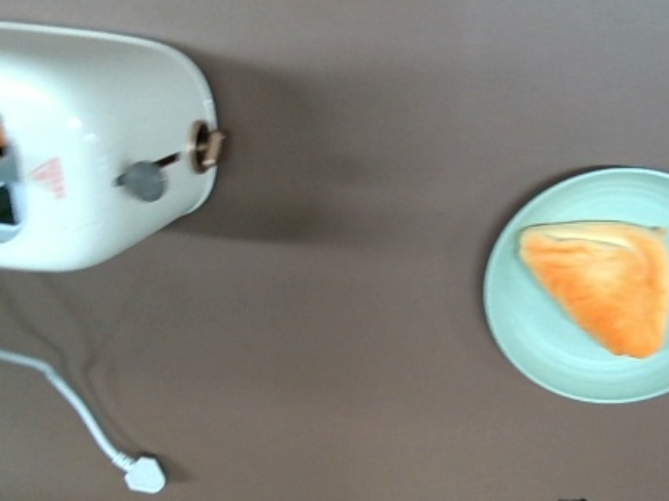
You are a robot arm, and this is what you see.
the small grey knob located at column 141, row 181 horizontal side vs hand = left
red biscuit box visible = no
